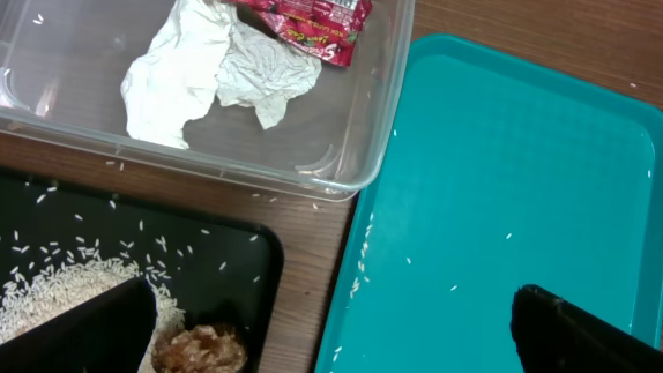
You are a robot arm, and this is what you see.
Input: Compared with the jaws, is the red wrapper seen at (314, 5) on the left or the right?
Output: Left
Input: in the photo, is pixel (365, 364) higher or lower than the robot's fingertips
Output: Lower
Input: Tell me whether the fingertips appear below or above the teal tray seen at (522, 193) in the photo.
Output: Below
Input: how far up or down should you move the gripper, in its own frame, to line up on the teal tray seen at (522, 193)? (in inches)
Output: Down 4.2 in
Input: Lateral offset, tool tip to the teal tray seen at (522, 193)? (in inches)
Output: Right 7.0 in
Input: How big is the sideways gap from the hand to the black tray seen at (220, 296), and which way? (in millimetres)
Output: Left 92 mm
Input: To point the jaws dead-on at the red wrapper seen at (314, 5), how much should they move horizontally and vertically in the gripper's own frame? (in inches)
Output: Left 0.7 in, up 2.2 in
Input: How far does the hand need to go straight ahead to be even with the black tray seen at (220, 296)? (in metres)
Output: ~0.154 m
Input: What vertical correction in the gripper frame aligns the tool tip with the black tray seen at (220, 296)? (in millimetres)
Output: Down 155 mm
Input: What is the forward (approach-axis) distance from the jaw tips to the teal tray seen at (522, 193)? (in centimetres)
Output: ~23.5 cm
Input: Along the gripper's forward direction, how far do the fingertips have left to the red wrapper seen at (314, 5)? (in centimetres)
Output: ~27.2 cm
